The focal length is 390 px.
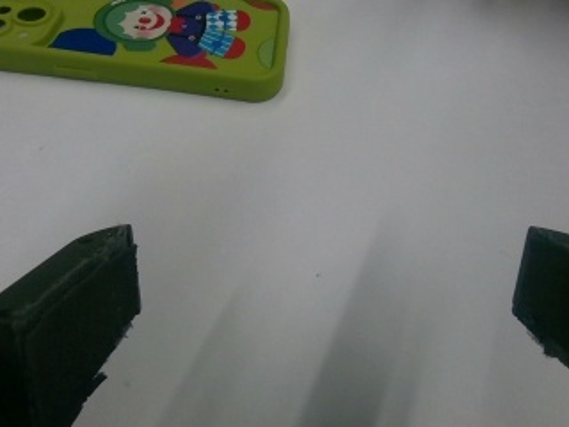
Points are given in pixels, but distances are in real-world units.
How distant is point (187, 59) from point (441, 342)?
16.2 centimetres

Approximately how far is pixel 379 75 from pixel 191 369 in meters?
0.173

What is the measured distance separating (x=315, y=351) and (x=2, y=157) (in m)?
0.143

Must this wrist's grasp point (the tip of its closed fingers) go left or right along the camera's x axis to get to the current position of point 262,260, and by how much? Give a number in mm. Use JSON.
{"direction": "left", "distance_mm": 20}

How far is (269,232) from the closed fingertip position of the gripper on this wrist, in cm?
4.1

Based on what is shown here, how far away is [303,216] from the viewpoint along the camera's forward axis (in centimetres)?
15.4

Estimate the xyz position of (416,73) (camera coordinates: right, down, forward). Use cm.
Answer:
(7.4, -7.8, 21.3)

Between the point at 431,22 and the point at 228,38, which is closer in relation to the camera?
the point at 228,38

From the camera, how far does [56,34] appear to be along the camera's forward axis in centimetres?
18.1

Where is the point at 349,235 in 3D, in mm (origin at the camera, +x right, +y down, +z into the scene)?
(26, 9, 152)

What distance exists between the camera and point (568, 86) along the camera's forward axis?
22.5cm

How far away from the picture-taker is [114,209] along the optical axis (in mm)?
147

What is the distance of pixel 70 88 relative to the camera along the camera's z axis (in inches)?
7.00

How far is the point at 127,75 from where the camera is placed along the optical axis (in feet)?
0.585

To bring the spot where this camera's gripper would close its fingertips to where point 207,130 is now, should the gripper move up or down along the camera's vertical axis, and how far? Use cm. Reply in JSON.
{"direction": "up", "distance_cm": 4.4}

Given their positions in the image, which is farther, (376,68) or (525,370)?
(376,68)

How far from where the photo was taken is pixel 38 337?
59 mm

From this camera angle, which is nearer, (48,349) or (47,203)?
(48,349)

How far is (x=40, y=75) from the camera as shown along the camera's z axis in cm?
18.0

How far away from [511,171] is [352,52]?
10.6 centimetres

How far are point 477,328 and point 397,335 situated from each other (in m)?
0.031

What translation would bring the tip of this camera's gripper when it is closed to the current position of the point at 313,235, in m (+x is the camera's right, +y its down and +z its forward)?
(-0.001, 0.002, 0.038)

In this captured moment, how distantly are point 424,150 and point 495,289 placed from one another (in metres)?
0.070

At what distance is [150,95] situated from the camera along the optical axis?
0.181 meters

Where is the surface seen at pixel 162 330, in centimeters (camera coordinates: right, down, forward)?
(-3.9, 3.8, 12.5)

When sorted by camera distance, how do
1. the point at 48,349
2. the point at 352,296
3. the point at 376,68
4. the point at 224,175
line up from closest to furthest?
the point at 48,349 < the point at 352,296 < the point at 224,175 < the point at 376,68

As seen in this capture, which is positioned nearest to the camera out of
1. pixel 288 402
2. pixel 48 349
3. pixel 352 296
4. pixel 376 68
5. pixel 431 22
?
pixel 48 349
